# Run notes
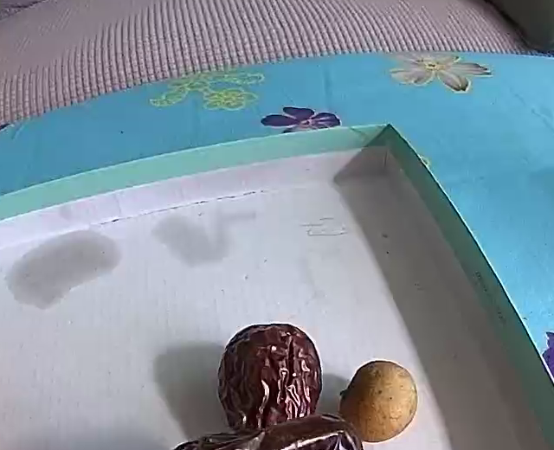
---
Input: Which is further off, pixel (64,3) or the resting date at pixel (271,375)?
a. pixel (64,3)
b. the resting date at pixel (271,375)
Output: a
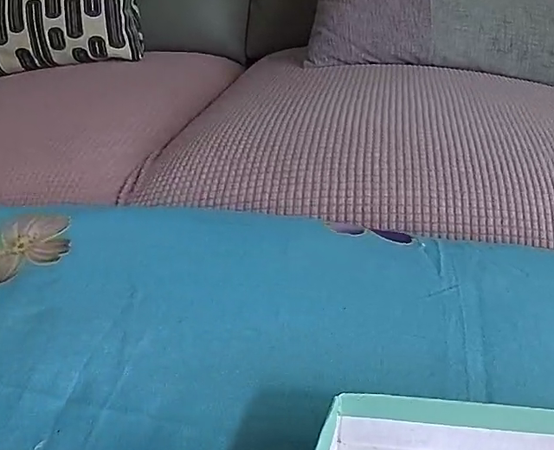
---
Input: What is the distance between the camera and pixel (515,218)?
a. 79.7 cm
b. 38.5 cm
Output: b
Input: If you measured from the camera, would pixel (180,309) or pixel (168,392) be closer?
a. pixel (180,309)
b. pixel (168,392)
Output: b
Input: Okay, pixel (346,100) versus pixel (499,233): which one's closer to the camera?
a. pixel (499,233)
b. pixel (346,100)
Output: a
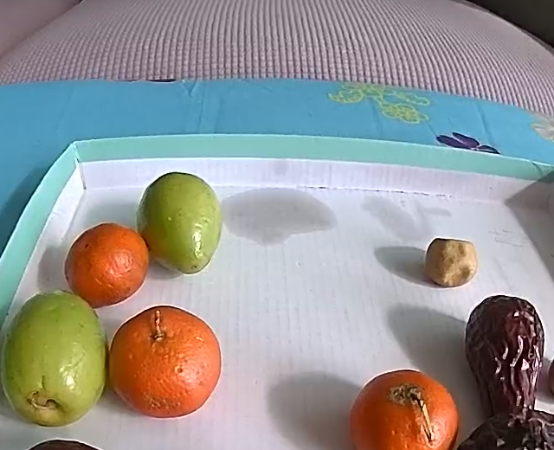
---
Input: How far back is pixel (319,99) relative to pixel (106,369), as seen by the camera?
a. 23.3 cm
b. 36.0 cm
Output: a
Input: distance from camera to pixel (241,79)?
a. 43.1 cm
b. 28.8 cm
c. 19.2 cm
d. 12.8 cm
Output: a
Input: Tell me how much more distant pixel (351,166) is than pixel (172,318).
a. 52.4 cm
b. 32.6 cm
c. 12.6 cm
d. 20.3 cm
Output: c
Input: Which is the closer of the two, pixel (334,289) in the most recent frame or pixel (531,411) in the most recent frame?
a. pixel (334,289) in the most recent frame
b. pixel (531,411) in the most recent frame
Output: b
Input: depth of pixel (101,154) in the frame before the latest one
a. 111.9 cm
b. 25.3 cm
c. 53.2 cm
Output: c
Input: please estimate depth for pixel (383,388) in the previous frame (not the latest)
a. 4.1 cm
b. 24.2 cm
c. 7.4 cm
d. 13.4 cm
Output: b
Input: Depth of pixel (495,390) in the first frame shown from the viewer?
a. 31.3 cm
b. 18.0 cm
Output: b
